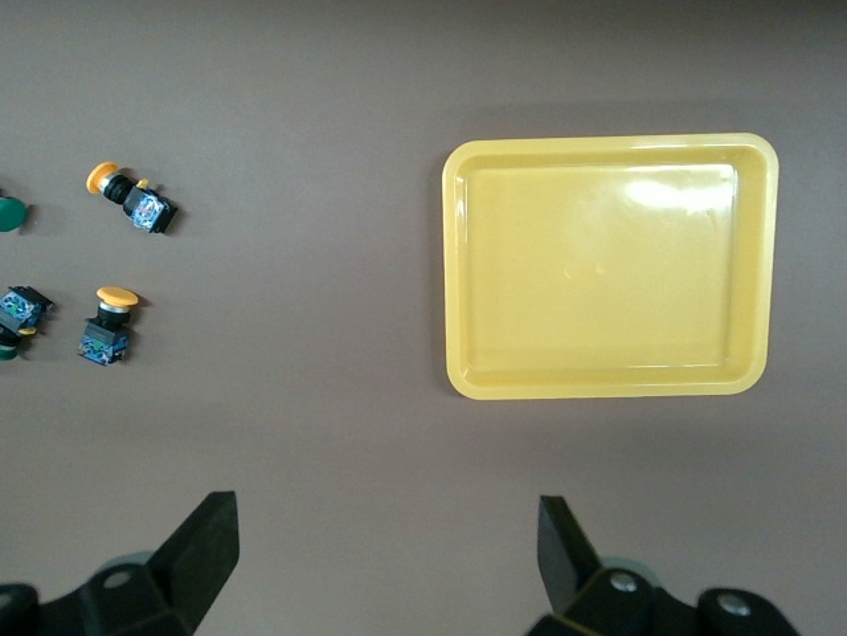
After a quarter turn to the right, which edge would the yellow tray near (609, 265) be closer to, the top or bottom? Bottom.
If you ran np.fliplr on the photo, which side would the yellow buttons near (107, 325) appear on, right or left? Right.
